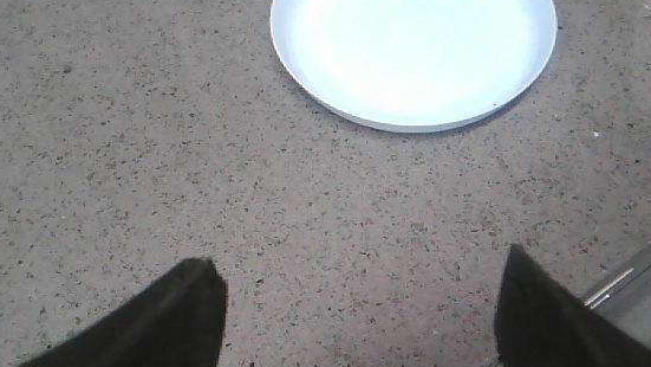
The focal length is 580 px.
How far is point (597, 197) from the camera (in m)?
0.317
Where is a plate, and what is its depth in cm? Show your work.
Pixel: (414, 26)
Edge pixels: (271, 27), (555, 27)
Size in pixels = 555 - 271 = 284 px
Actual size ≈ 18.2 cm
Depth = focal length × actual size / size in pixels = 580 × 18.2 / 284 = 37.2 cm
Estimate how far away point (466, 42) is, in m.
0.379
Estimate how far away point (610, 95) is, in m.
0.354
